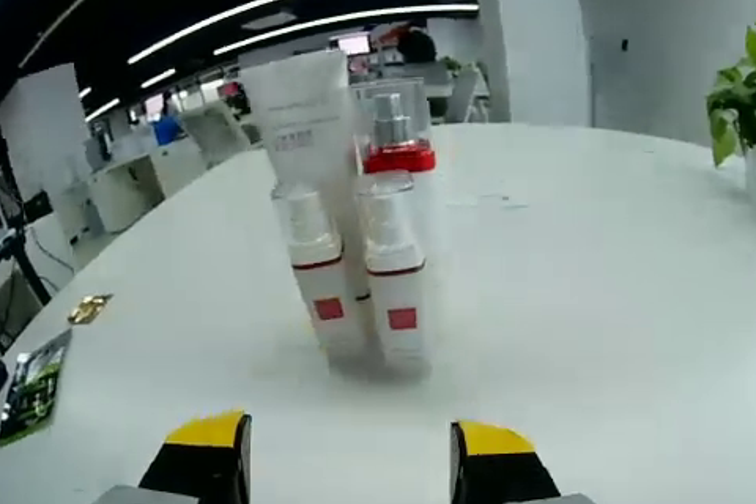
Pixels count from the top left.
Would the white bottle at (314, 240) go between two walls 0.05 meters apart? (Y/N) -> Y.
